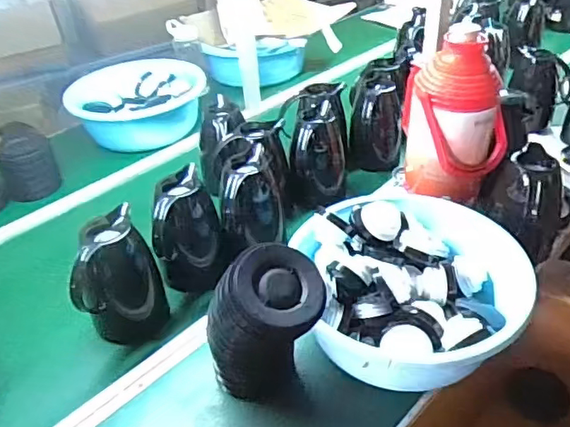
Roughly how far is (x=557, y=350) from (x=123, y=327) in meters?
0.840

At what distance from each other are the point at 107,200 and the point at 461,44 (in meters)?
0.887

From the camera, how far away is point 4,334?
101.5 cm

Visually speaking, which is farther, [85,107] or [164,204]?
[85,107]

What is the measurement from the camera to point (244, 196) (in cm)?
97.3

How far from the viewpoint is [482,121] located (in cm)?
94.2

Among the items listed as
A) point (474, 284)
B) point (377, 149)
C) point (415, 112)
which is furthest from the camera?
point (377, 149)

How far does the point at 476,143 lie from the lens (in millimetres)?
971

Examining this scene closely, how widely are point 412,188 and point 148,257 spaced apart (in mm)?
540

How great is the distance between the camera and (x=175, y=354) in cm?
89.7

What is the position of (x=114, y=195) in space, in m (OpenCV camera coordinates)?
(-0.418, -0.043, 1.303)

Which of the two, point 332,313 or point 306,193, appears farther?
point 306,193

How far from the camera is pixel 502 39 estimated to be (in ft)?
4.907

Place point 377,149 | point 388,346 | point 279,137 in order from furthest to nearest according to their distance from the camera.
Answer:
point 377,149
point 279,137
point 388,346

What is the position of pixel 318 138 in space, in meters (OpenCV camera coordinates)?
(0.071, -0.157, 1.111)

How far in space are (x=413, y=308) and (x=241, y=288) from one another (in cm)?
28.7

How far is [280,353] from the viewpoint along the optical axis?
0.771 metres

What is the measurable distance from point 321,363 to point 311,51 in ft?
4.126

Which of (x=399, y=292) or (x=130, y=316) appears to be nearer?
(x=399, y=292)

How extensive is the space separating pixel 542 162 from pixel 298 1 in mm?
1348

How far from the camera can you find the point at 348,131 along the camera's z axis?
4.200 ft

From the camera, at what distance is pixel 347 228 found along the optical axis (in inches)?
34.03

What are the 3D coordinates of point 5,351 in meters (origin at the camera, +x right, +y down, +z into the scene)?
(-0.465, 0.229, 0.888)
